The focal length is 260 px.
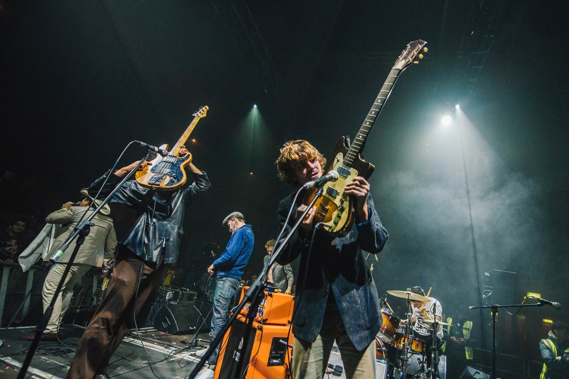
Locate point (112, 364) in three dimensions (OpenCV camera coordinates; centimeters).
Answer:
(-216, 221, 322)

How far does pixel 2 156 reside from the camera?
4969 mm

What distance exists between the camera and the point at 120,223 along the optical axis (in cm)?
732

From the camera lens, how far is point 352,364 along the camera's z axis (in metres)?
1.39

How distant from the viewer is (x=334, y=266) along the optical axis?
152cm

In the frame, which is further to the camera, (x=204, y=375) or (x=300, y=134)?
(x=300, y=134)

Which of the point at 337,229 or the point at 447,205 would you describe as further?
the point at 447,205

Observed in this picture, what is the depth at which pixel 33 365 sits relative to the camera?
279cm

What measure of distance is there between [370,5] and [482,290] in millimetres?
10575

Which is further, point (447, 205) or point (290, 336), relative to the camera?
point (447, 205)

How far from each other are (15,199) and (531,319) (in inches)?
628

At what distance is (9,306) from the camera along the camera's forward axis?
4.41 m

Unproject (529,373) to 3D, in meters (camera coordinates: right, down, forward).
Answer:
(7.76, 5.82, 8.11)

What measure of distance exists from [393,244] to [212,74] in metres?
9.98

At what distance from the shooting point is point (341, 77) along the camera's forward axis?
9.12m

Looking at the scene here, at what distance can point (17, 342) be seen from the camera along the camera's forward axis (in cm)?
353

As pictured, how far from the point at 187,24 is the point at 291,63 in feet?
11.2

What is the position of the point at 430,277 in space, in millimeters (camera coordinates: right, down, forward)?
(6249, 3752, 10945)

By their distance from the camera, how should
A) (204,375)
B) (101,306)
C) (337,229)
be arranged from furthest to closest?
(204,375) > (101,306) > (337,229)

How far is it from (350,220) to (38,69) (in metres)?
6.50

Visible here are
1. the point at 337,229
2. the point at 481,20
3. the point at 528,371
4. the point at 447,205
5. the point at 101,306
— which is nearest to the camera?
the point at 337,229

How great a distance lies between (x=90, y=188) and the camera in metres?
2.41

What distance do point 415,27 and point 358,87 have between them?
248cm
